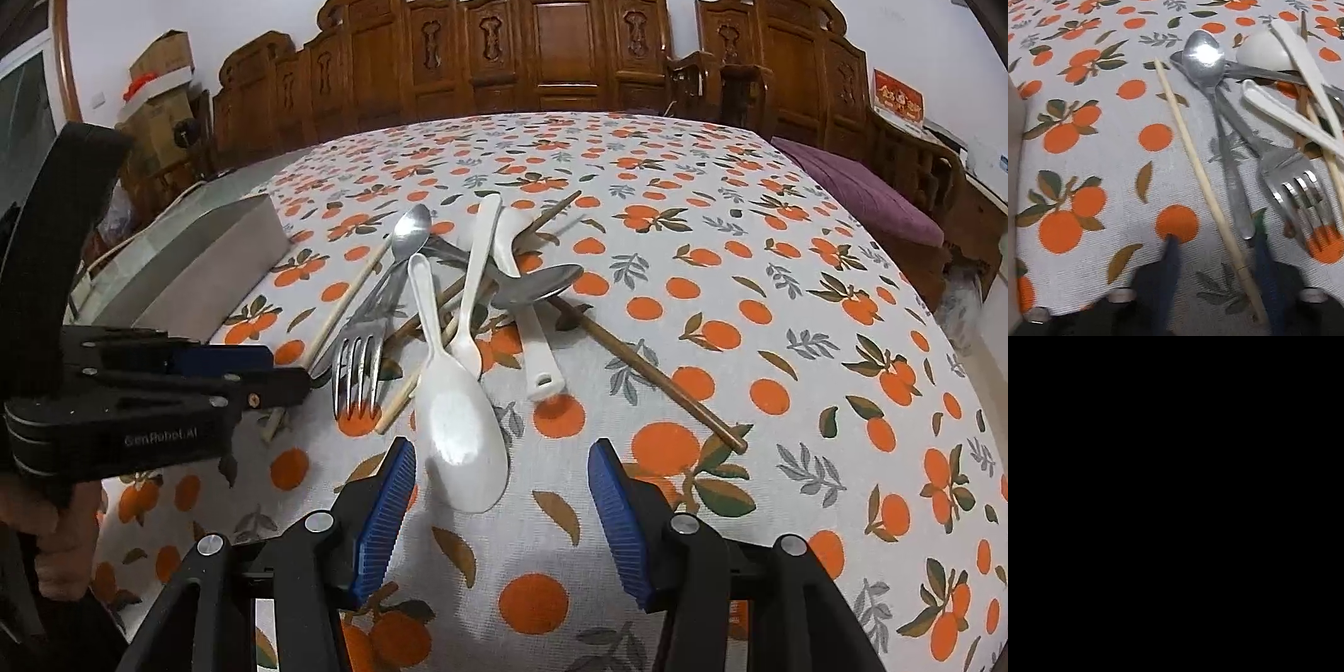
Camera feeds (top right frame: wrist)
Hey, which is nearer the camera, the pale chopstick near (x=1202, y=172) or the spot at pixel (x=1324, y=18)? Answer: pale chopstick near (x=1202, y=172)
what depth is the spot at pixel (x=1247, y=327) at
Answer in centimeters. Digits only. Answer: 10.7
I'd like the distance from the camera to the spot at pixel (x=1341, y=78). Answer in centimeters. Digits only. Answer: 19.0
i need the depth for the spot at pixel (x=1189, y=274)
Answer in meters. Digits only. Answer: 0.124
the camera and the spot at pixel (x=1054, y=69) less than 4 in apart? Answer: No
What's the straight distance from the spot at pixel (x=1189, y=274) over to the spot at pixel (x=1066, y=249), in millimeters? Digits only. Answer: 64
